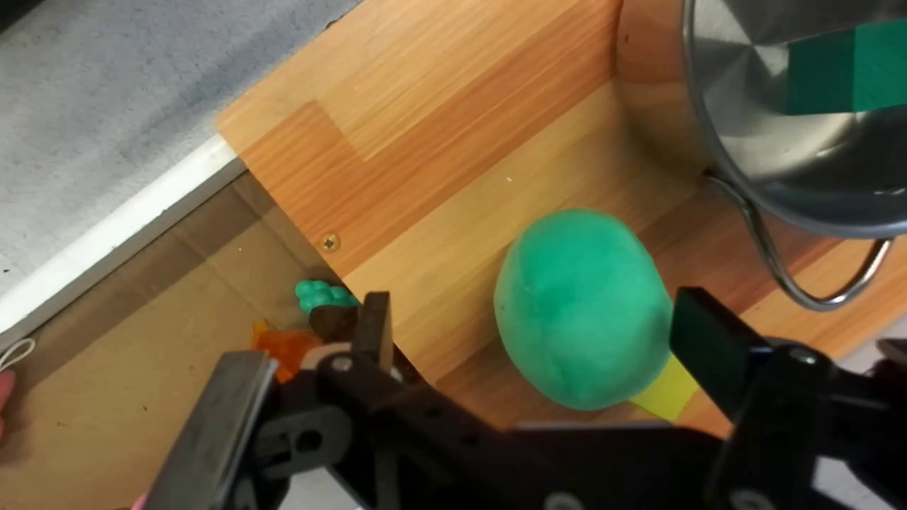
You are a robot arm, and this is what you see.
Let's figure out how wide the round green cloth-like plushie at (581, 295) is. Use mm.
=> Approximately 55 millimeters
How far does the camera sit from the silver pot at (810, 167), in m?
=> Approximately 0.196 meters
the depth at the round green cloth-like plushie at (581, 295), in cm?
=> Approximately 15.9 centimeters
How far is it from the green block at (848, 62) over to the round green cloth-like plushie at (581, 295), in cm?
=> Approximately 11.7 centimeters
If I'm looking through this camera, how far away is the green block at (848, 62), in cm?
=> Approximately 17.0 centimeters
